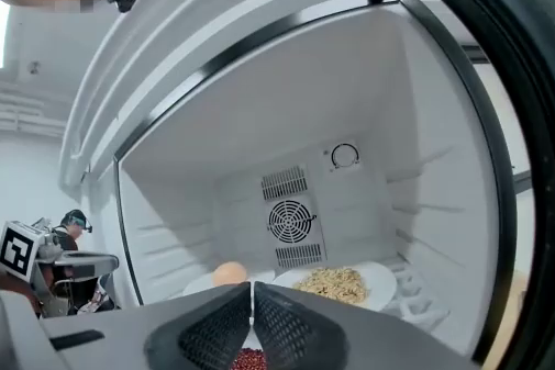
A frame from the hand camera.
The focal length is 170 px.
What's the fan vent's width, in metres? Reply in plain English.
Somewhere near 0.082 meters.
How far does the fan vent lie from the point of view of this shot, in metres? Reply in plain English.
Approximately 0.310 meters.
